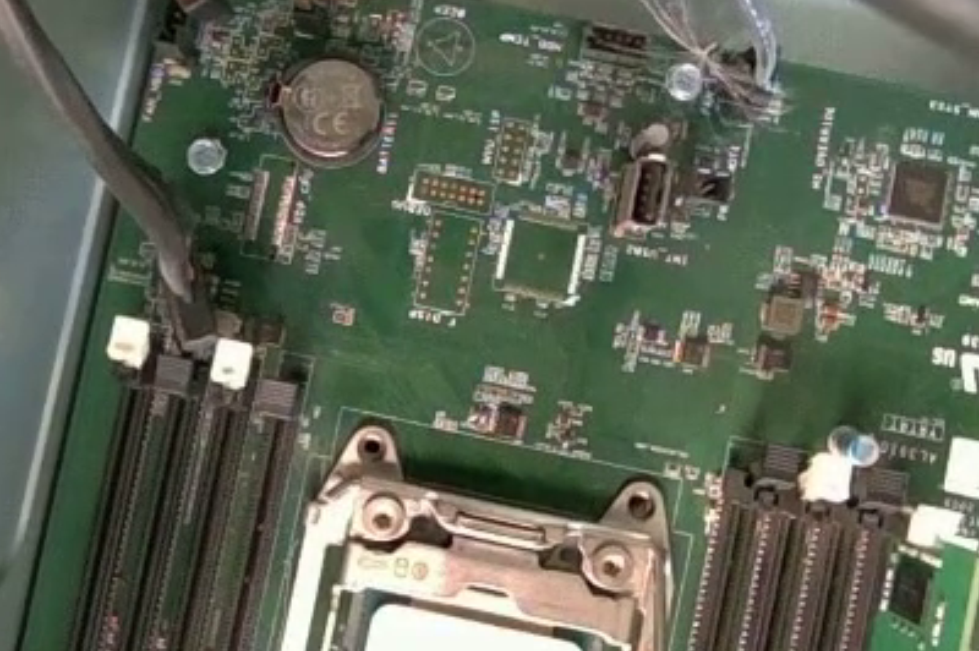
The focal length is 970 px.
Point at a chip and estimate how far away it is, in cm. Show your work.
Position in the image: (919, 192)
Endpoints: (914, 220), (924, 162)
Apparent size = √((924 - 914)² + (220 - 162)²) = 59 px
Real size ≈ 1.2 cm
Distance = focal length × real size / apparent size = 970 × 1.2 / 59 = 19.7 cm
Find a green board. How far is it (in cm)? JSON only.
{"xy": [451, 272], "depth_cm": 19.9}
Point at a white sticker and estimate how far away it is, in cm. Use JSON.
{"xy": [977, 473], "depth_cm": 19.4}
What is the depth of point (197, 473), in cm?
19.5
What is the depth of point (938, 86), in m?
0.211
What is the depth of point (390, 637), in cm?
18.7
